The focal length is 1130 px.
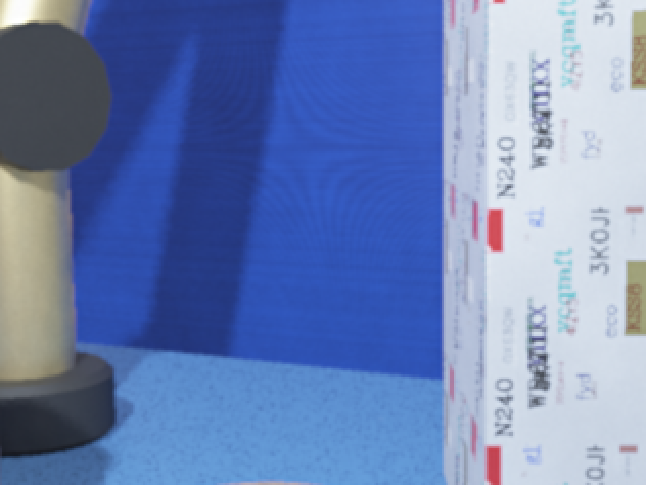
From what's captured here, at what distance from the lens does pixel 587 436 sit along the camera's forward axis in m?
0.36

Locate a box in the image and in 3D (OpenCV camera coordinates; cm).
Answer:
[567, 271], at (7.6, 0.9, 35.7)

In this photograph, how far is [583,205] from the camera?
354mm

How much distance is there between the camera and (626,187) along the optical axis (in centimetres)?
35.4

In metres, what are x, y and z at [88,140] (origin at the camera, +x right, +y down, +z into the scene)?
(-0.114, -0.050, 0.549)

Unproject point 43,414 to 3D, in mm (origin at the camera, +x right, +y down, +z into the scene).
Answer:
(-134, 82, 536)

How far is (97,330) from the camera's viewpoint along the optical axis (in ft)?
3.84

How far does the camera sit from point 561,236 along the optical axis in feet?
1.17

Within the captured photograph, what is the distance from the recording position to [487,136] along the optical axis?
0.35m

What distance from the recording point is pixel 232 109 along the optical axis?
1070mm

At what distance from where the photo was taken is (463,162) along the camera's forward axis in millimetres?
422
